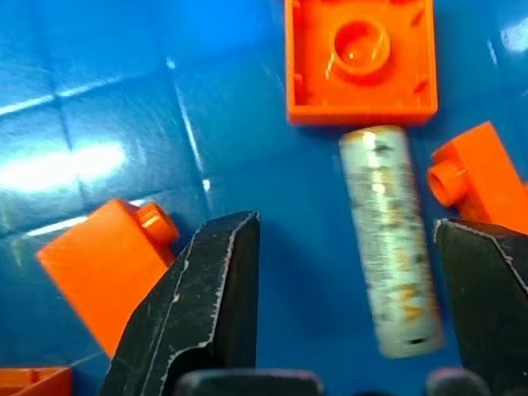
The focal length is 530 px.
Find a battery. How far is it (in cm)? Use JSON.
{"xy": [376, 156], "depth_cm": 10.7}
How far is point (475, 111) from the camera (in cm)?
12.3
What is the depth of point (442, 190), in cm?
11.3
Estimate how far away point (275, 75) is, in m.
0.121
